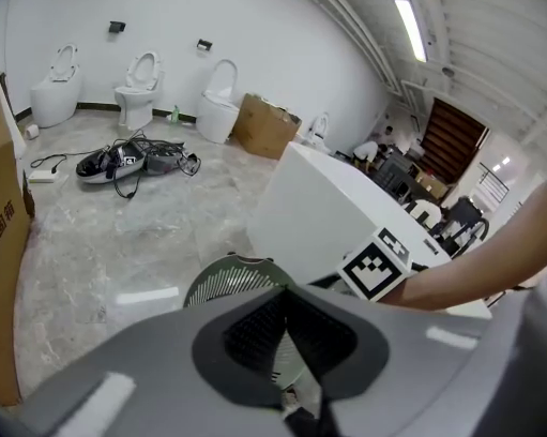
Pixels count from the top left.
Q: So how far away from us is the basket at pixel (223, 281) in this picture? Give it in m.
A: Roughly 0.473 meters from the viewpoint.
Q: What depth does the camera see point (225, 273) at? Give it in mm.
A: 477 millimeters, roughly.
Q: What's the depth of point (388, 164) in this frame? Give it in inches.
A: Point (388, 164) sits about 110.4 inches away.
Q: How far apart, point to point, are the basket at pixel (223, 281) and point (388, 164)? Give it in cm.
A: 368.1 centimeters
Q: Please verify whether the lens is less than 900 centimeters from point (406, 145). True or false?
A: True
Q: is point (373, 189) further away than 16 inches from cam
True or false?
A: True
